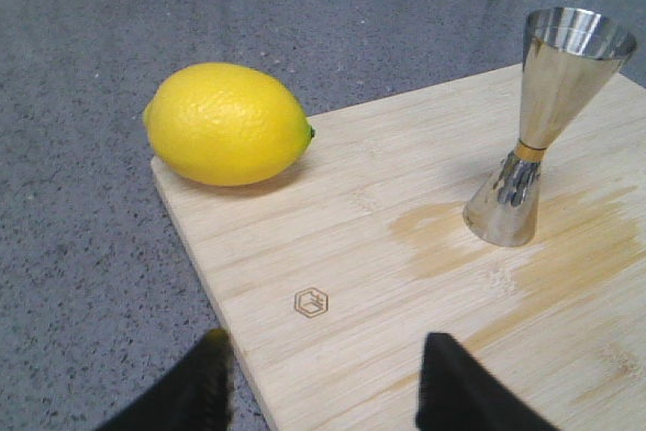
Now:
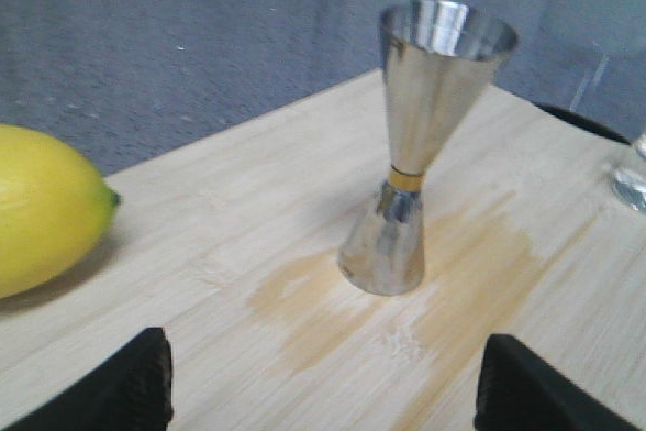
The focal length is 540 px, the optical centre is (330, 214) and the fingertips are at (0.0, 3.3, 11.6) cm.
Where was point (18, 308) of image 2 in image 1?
[240, 195]
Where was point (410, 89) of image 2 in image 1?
[541, 78]
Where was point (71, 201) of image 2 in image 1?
[287, 129]
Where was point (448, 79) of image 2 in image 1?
[573, 73]
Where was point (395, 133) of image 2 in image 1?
[525, 113]
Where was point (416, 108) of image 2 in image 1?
[544, 94]
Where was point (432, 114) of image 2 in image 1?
[556, 100]
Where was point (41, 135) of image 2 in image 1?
[271, 79]
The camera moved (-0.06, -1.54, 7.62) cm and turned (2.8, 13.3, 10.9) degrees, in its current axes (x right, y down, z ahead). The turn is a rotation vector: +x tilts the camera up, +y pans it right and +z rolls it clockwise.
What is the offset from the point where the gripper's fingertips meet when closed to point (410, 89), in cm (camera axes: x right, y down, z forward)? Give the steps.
Match in image 1: (541, 78)
Lens distortion: small, but the parallax is too slight for a reliable depth
Depth ≈ 17.5 cm
Right of the camera = (x − centre x) × depth / focal length = (410 − 330) × 17.5 / 540 = 2.6 cm
Down from the camera = (y − centre y) × depth / focal length = (89 − 214) × 17.5 / 540 = -4.1 cm
From the fingertips = (right, down, depth) − fingertips = (2.6, -4.1, 17.5) − (0.0, 3.3, 11.6) = (2.6, -7.4, 5.9) cm
Would closing now pinch that exact spot? no
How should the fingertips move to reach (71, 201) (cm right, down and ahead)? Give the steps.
Match in image 1: (287, 129)
Lens distortion: small
Corrected for the turn = (287, 129) rotated by (-2.8, -13.3, -10.9) degrees = (144, 175)
Shift in x = 144 − 71 = 73 px
Pixels from centre = 144 − 330 = -186 px
Depth = (focal length × move right − pixels from centre × move ahead) / shift = (540 × (-0.06) − (-186) × 7.62) / 73 = (-32.4 − (-1417.32)) / 73 = 1384.92 / 73 = 19.0 cm
Right of the camera = (x − centre x) × depth / focal length = (71 − 330) × 19.0 / 540 = -9.1 cm
Down from the camera = (y − centre y) × depth / focal length = (201 − 214) × 19.0 / 540 = -0.5 cm
From the fingertips = (right, down, depth) − fingertips = (-9.1, -0.5, 19.0) − (0.0, 3.3, 11.6) = (-9.1, -3.8, 7.4) cm
Would closing now pinch that exact spot? no
